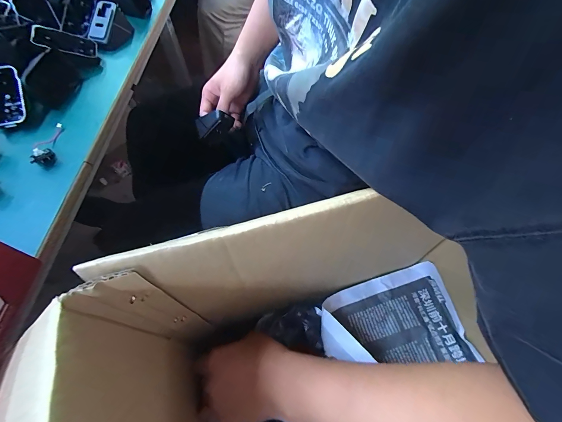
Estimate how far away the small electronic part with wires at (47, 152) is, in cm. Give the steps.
Endpoints: (58, 122), (46, 167)
Actual size ≈ 5.4 cm
Size in the image = sqrt((58 - 46)^2 + (167 - 122)^2) = 47 px
Focal length ≈ 280 px
Depth = focal length * actual size / size in the image = 280 * 5.4 / 47 = 32.2 cm
